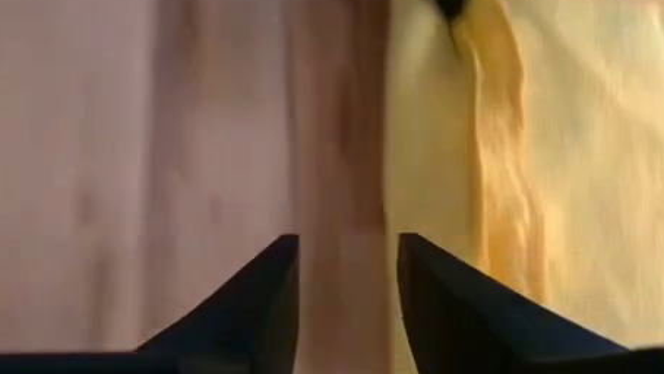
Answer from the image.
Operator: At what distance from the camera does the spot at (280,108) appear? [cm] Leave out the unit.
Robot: 15.8
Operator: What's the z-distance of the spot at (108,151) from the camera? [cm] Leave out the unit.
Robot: 14.3
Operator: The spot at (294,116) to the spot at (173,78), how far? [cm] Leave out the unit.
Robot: 4.2
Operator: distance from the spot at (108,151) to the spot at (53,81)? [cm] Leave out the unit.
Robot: 3.0
